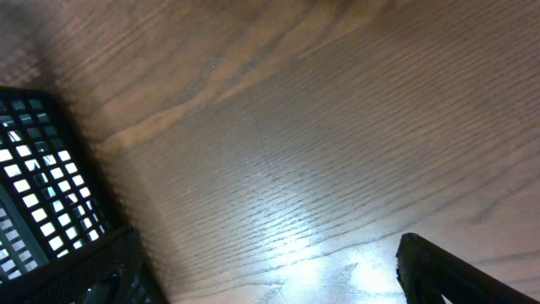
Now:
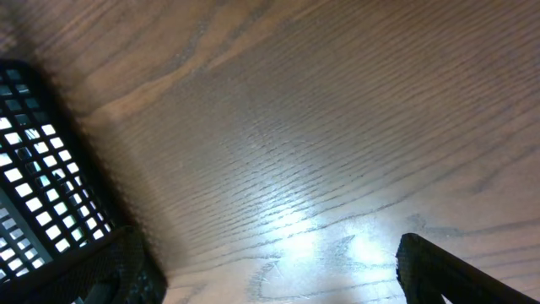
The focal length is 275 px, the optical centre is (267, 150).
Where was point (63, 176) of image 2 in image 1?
[76, 200]
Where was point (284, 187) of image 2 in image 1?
[288, 214]
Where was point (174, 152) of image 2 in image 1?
[182, 178]
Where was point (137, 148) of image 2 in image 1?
[147, 173]
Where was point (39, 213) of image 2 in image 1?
[52, 237]
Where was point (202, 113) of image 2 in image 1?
[211, 142]
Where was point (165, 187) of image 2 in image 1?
[172, 212]
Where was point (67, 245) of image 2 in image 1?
hidden
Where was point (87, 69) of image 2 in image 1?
[103, 99]
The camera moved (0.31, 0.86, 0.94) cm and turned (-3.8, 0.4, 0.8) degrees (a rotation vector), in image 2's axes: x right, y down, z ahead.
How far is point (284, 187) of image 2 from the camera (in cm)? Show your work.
In image 1: (288, 214)
Lens distortion: small
Corrected for the turn = (288, 214) rotated by (3.8, -0.4, -0.8) degrees = (287, 195)
Parallax in y = 195 - 187 = 8 px, too small to triangulate
Depth by eye ≈ 23.6 cm
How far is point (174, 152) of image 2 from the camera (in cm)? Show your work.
In image 1: (182, 178)
Lens distortion: small
Corrected for the turn = (182, 178) rotated by (3.8, -0.4, -0.8) degrees = (181, 161)
Parallax in y = 161 - 152 = 9 px, too small to triangulate
Depth by eye ≈ 24.1 cm
